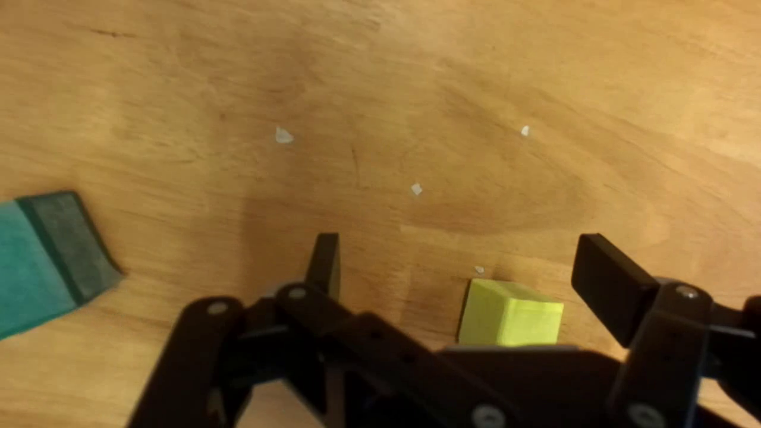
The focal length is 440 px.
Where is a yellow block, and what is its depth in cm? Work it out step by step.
Pixel: (511, 315)
Edge pixels: (464, 310), (560, 322)
Size in the image = √((560 - 464)² + (322 - 310)²) = 97 px
Actual size ≈ 4.4 cm
Depth = focal length × actual size / size in the image = 440 × 4.4 / 97 = 20.0 cm
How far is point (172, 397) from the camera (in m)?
0.079
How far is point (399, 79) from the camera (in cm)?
20.1
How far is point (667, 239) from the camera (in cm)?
23.7
